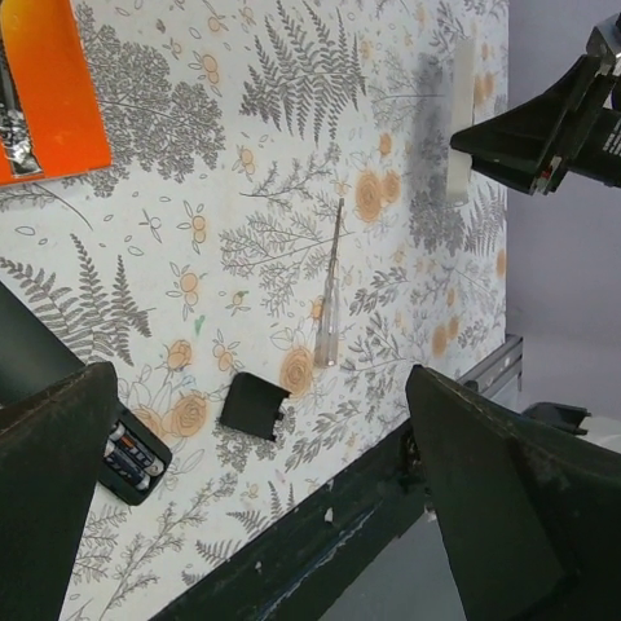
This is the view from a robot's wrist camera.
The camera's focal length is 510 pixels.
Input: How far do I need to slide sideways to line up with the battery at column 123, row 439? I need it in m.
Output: Approximately 0.074 m left.
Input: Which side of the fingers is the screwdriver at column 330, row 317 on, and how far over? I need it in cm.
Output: Something like 5.2 cm right.
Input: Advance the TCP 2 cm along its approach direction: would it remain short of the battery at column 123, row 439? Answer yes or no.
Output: yes
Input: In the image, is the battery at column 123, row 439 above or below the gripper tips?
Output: The battery at column 123, row 439 appears below the gripper tips in the image.
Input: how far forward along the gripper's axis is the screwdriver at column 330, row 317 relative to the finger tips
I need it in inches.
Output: Roughly 7.1 in ahead of the tips.
